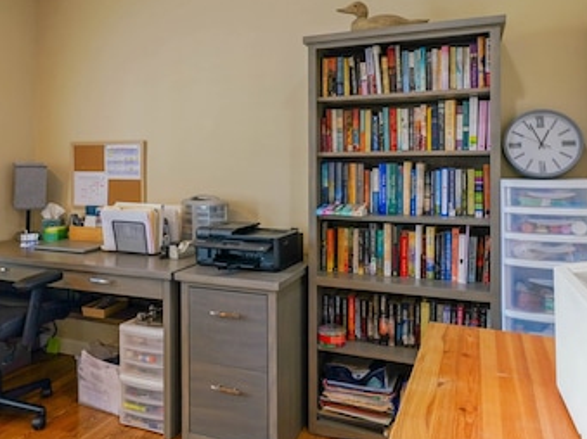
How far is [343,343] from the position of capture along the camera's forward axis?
87.4 inches

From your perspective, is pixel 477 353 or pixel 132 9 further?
pixel 132 9

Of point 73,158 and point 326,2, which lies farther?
point 73,158

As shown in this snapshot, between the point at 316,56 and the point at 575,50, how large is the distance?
1129 millimetres

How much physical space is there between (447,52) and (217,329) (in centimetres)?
158

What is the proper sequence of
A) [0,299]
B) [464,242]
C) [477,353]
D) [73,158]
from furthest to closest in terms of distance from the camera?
1. [73,158]
2. [0,299]
3. [464,242]
4. [477,353]

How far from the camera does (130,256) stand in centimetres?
248

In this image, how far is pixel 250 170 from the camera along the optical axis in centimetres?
258

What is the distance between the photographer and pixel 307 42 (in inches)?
80.4

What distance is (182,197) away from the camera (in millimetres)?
2754

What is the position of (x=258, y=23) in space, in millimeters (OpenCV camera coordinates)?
(-197, -1110, 2455)

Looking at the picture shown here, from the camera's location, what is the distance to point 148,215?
245 cm

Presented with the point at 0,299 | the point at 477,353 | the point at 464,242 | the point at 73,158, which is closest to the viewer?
the point at 477,353

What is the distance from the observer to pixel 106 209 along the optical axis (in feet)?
8.34

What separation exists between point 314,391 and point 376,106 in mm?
1394

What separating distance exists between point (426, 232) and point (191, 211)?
4.19 ft

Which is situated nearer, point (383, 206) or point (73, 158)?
point (383, 206)

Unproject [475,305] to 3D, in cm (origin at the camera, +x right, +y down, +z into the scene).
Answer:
(78, 36, 208)

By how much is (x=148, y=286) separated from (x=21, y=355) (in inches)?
44.5

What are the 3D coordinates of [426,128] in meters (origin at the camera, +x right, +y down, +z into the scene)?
(0.59, -0.42, 2.04)

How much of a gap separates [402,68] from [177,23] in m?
1.43

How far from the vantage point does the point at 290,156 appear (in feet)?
8.16

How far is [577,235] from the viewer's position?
180 cm
